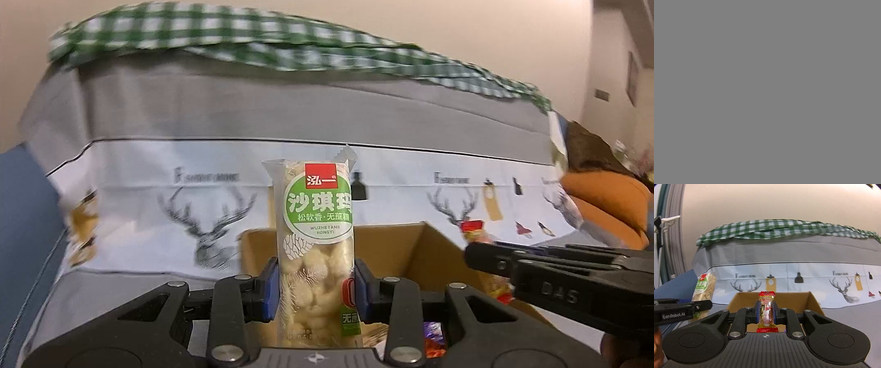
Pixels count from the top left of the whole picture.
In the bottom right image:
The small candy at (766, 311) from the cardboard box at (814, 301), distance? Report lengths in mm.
It's about 255 mm.

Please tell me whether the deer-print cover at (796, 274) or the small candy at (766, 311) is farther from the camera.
The deer-print cover.

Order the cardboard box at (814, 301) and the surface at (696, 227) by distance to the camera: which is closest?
Should be the cardboard box at (814, 301).

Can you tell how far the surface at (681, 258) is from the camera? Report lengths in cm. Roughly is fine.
I'd estimate 82 cm.

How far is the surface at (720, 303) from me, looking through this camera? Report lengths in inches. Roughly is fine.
Close to 20 in.

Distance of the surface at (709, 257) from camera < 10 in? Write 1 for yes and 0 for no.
0

